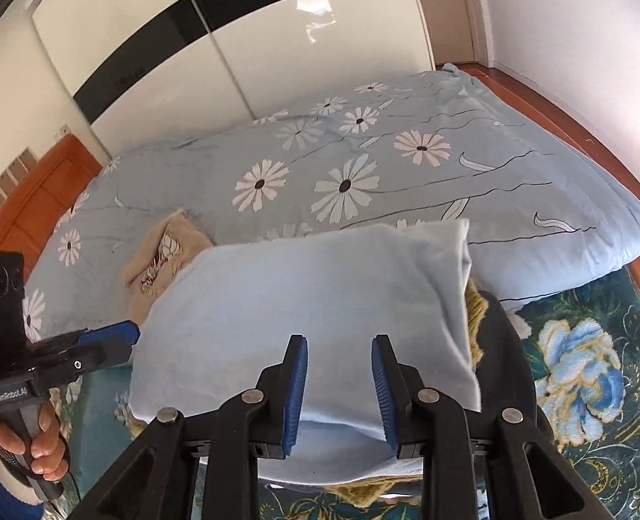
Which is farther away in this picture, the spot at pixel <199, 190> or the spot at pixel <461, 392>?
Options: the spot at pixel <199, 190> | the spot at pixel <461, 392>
the spot at pixel <199, 190>
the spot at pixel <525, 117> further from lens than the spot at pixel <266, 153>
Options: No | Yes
No
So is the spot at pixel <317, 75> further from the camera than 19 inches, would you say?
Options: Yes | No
Yes
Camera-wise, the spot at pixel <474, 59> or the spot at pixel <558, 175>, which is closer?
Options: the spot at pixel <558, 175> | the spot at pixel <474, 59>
the spot at pixel <558, 175>
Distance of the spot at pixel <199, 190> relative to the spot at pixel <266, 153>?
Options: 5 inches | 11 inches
11 inches
